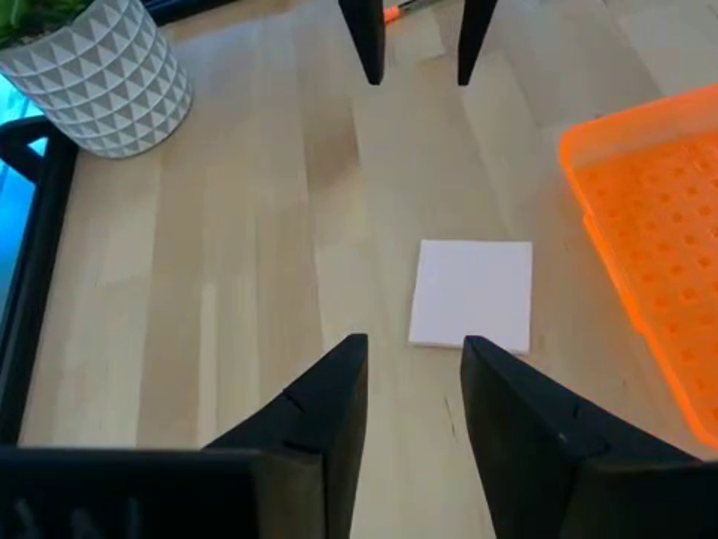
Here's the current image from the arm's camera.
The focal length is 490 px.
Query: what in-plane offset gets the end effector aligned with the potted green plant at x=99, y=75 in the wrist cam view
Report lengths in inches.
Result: left: 9.3 / up: 2.9
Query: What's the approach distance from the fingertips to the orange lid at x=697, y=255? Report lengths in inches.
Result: 7.5
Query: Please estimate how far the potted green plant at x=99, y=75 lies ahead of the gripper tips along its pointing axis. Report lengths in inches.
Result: 12.9
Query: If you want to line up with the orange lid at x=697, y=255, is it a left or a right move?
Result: right
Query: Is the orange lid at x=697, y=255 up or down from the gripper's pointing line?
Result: down
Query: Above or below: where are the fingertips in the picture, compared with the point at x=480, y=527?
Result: above
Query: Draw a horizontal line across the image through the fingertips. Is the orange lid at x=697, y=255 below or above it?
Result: above
